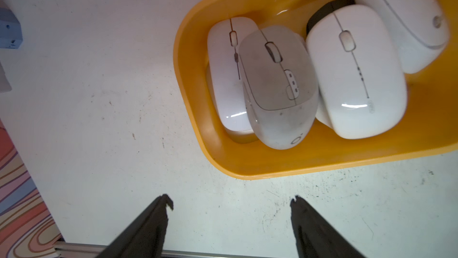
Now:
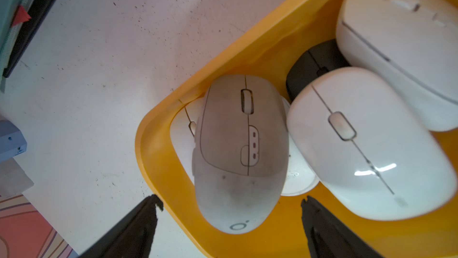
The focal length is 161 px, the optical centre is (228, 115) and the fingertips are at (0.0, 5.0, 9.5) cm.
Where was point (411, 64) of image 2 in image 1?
[400, 8]
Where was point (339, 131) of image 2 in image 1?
[345, 43]
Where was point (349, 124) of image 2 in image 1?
[352, 39]
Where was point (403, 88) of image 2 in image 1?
[391, 26]
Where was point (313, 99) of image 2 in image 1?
[331, 21]
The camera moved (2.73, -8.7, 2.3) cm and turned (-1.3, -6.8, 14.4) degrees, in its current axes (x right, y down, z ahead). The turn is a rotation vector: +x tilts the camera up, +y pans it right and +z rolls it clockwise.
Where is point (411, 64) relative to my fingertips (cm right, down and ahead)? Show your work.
Same point in image 1: (400, 8)
Lens distortion: small
Corrected for the turn = (400, 8) rotated by (1.3, 6.8, -14.4) degrees = (411, -62)
Parallax in y = -62 − 64 = -126 px
Pixels from centre = -62 − 115 = -177 px
Depth = (focal length × move down − pixels from centre × move ahead) / parallax = (161 × (-8.7) − (-177) × 2.3) / (-126) = (-1400.7 − (-407.1)) / (-126) = -993.6 / (-126) = 7.9 cm
Right of the camera = (x − centre x) × depth / focal length = (411 − 228) × 7.9 / 161 = 9.0 cm
Down from the camera = (y − centre y) × depth / focal length = (64 − 115) × 7.9 / 161 = -2.5 cm
Offset = (right, down, depth) − fingertips = (9.0, -2.5, 7.9) − (0.0, 5.0, 9.5) = (9.0, -7.5, -1.6) cm
Between the fingers? no
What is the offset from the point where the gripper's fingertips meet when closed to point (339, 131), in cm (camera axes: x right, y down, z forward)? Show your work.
Same point in image 1: (345, 43)
Lens distortion: small
Corrected for the turn = (345, 43) rotated by (1.3, 6.8, -14.4) degrees = (353, -1)
Parallax in y = -1 − 131 = -132 px
Pixels from centre = -1 − 115 = -116 px
Depth = (focal length × move down − pixels from centre × move ahead) / parallax = (161 × (-8.7) − (-116) × 2.3) / (-132) = (-1400.7 − (-266.8)) / (-132) = -1133.9 / (-132) = 8.6 cm
Right of the camera = (x − centre x) × depth / focal length = (339 − 228) × 8.6 / 161 = 5.9 cm
Down from the camera = (y − centre y) × depth / focal length = (131 − 115) × 8.6 / 161 = 0.9 cm
Offset = (right, down, depth) − fingertips = (5.9, 0.9, 8.6) − (0.0, 5.0, 9.5) = (5.9, -4.1, -0.9) cm
Between the fingers? no
